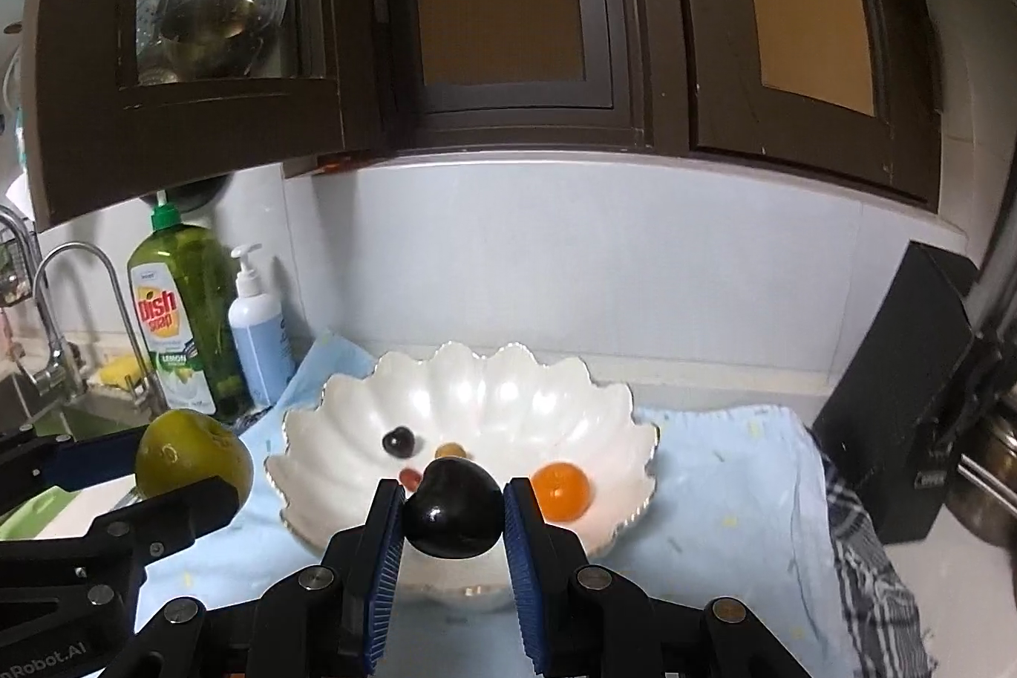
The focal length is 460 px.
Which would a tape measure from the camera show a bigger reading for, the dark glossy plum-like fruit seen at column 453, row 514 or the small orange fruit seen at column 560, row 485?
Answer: the small orange fruit
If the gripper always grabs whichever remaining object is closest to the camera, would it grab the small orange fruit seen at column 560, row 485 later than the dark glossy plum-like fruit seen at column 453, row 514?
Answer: yes
